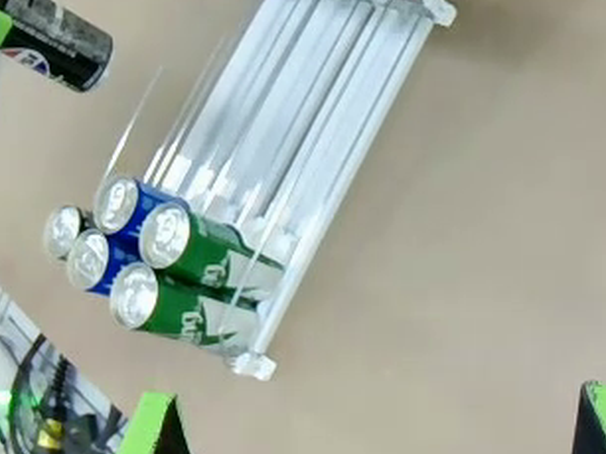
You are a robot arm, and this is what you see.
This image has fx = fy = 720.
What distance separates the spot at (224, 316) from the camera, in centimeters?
60.5 centimeters or so.

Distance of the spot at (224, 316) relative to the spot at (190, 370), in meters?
Around 0.114 meters.

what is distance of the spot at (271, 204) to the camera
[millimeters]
Around 678 millimeters.

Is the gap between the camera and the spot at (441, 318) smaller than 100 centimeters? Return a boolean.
true

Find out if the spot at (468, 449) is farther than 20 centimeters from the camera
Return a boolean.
true

